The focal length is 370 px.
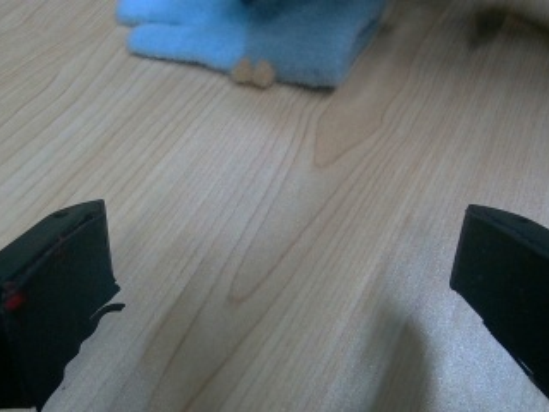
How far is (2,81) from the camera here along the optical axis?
0.541ft

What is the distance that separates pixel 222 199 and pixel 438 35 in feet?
0.439

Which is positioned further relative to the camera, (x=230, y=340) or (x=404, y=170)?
(x=404, y=170)

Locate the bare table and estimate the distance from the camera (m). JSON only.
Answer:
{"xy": [141, 129], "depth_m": 0.149}

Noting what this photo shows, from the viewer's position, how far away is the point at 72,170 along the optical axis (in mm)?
138

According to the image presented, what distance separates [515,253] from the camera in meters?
0.074

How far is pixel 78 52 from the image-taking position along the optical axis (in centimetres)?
17.5

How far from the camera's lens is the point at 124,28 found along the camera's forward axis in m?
0.186

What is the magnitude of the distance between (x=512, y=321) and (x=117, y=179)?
4.96 inches

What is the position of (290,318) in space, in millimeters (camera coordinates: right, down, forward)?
(5, 33, 111)

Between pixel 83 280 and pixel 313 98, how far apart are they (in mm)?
117

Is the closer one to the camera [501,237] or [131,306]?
[501,237]

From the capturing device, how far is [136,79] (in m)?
0.165

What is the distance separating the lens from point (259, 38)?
16.0 centimetres

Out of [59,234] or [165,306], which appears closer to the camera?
[59,234]

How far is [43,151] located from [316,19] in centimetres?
12.5

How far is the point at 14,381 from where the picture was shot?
0.059 metres

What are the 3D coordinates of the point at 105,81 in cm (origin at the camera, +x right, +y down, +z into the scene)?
(-7.7, -5.7, 16.5)
